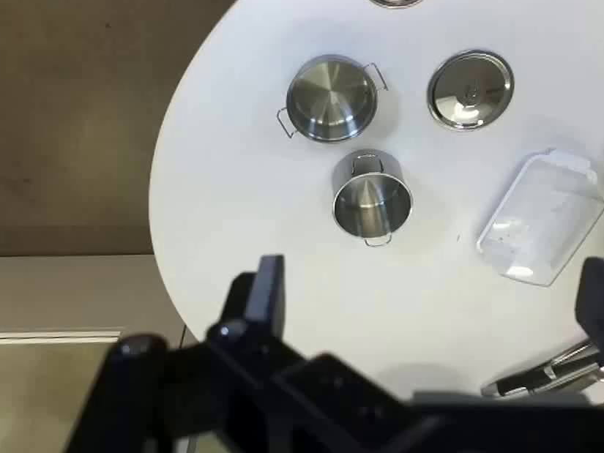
The taller silver pot at (371,203) to the wider pot at (332,98), how far? No need to be exact. Write numbers in words.
Fourteen centimetres.
Work out how far the taller silver pot at (371,203) is from the camera's viewpoint. No need to be exact. Write numbers in words.
Sixty-seven centimetres.
depth of pixel (31,429)
No need to be exact. Write numbers in words.
One hundred thirty-five centimetres.
Can you tell if pixel (81,136) is closer to the camera than pixel (439,102)? Yes or no?
No.
